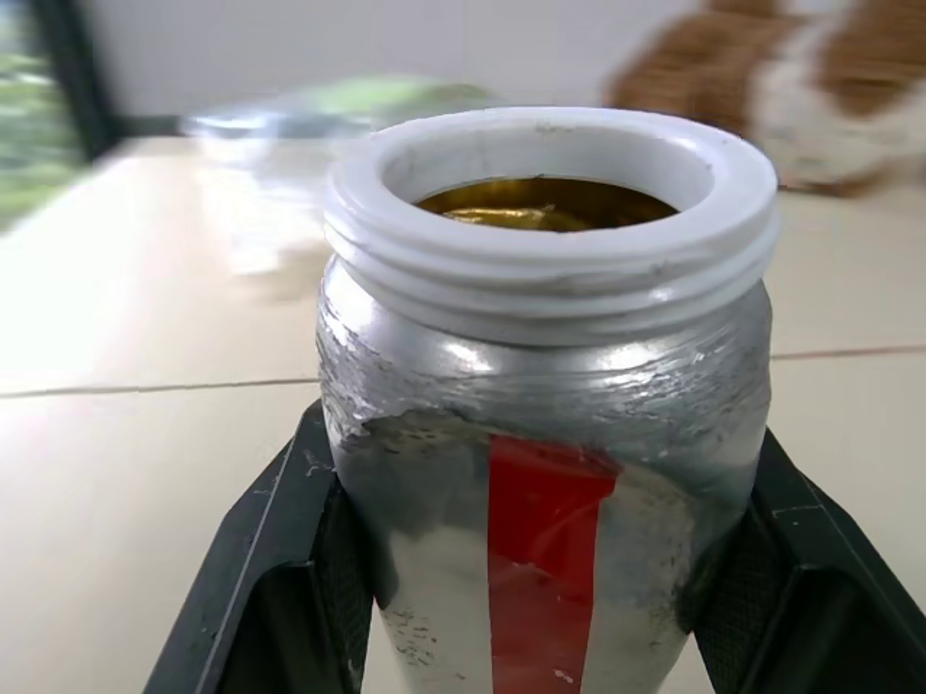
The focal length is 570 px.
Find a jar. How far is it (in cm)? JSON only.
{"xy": [543, 434], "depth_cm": 5.3}
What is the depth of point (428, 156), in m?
0.066
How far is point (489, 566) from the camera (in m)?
0.060
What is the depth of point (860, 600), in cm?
5.5
